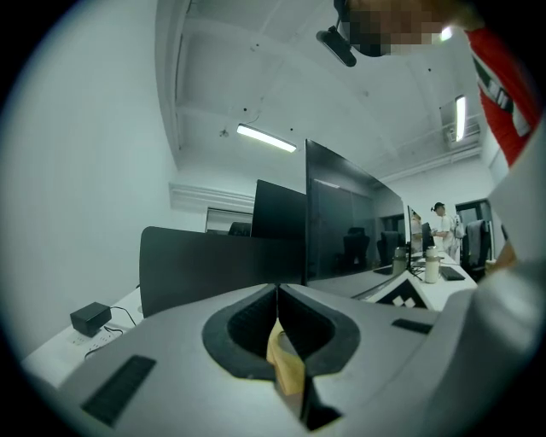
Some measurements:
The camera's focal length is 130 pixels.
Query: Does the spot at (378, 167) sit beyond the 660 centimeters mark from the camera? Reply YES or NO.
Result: NO
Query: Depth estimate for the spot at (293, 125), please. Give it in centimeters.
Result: 246.0
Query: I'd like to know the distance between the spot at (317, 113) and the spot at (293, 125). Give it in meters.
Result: 0.571
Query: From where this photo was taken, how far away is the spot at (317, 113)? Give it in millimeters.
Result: 2122
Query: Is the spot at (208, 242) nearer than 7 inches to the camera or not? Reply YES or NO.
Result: NO
